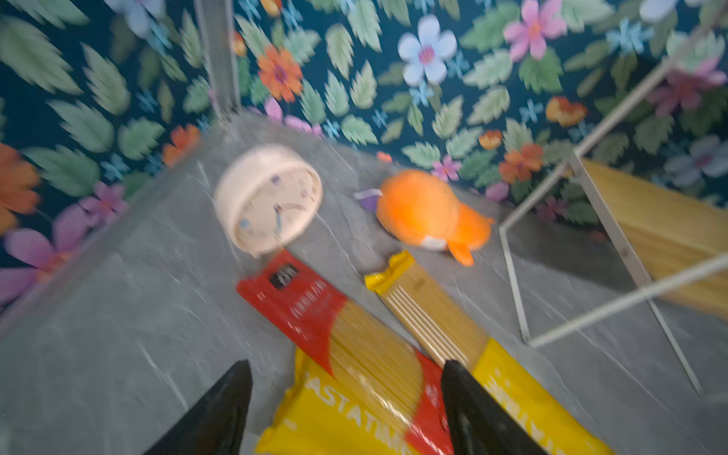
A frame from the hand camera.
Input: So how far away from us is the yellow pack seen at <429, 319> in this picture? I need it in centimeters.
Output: 31.6 centimeters.
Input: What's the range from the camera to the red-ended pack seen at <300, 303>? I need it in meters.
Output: Estimated at 0.278 meters.
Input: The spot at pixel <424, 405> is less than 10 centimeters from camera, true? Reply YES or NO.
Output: NO.
